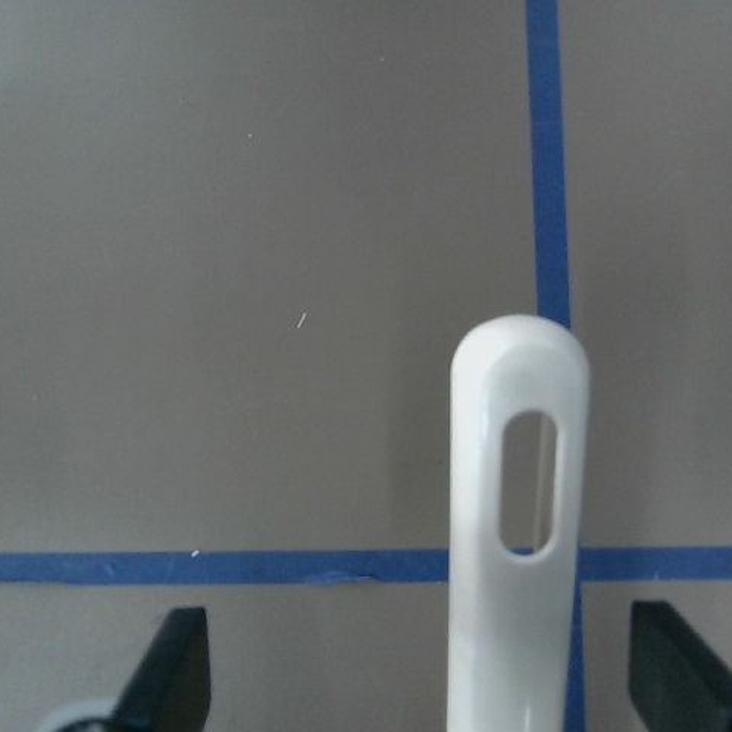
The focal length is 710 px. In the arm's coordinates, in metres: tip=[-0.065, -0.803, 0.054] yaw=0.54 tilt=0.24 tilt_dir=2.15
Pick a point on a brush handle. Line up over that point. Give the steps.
Brush handle: pixel (522, 487)
Going straight down, the gripper lands at: (407, 586)
Offset right in the picture: about 0.034 m
Offset up in the picture: about 0.028 m
Picture right, in the arm's axes = (cos(yaw), sin(yaw)) = (cos(0.54), sin(0.54)) = (0.858, 0.514)
Picture up, in the arm's axes = (-sin(yaw), cos(yaw)) = (-0.514, 0.858)
Move = offset right * picture right + offset up * picture up = 0.034 * (0.858, 0.514) + 0.028 * (-0.514, 0.858) = (0.015, 0.042) m
Target = tip + move = (-0.065, -0.803) + (0.015, 0.042) = (-0.050, -0.761) m
Distance to move = sqrt(0.015^2 + 0.042^2) = 0.045 m
Lined up already (within 0.02 m)? 0.045 >= 0.02, so no
